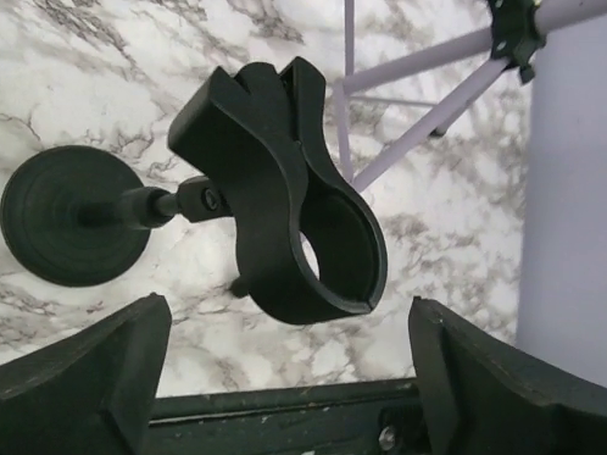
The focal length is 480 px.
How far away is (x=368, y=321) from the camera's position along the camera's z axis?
1.958ft

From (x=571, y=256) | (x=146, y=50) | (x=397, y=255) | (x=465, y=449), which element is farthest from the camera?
(x=571, y=256)

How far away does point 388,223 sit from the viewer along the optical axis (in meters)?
0.62

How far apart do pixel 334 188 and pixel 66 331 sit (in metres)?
0.29

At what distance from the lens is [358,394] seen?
584 mm

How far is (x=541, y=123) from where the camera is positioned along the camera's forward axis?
91.4 centimetres

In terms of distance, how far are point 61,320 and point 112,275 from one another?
0.166ft

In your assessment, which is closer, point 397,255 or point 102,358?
point 102,358

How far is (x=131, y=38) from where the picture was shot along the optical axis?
1.343ft

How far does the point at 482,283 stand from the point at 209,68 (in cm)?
55.6

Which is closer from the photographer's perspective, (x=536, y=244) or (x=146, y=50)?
(x=146, y=50)

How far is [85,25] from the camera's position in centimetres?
38.6

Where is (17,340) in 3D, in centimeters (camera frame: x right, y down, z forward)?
(-21.0, 8.3, 34.8)

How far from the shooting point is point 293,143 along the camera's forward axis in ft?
0.55

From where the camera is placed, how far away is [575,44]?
895 millimetres

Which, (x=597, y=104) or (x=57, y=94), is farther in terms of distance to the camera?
(x=597, y=104)

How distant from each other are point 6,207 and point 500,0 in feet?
1.27

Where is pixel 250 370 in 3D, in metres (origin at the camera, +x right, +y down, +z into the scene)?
(-0.054, 0.145, 0.480)

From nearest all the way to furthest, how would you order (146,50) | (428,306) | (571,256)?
(428,306) < (146,50) < (571,256)

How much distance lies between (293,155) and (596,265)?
0.81 metres

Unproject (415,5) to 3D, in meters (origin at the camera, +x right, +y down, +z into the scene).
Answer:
(0.155, -0.307, 0.670)

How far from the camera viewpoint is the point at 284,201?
0.16m

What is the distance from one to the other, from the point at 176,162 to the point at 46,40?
0.13 m
